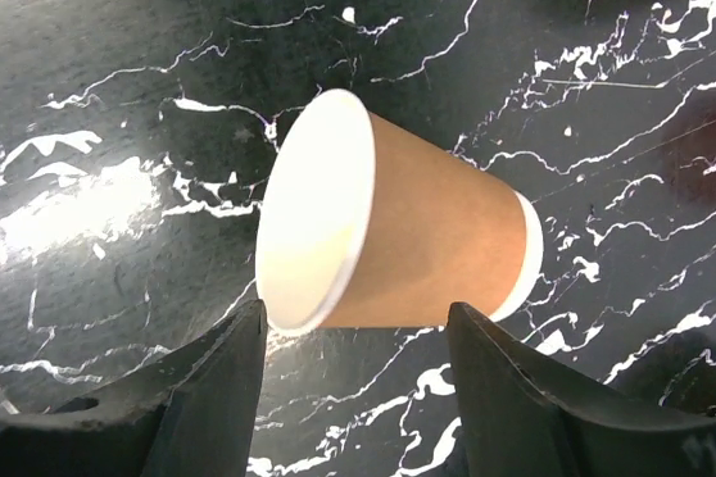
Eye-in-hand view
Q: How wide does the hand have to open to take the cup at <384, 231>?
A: Approximately 71 mm
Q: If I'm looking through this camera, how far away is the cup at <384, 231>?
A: Approximately 147 mm
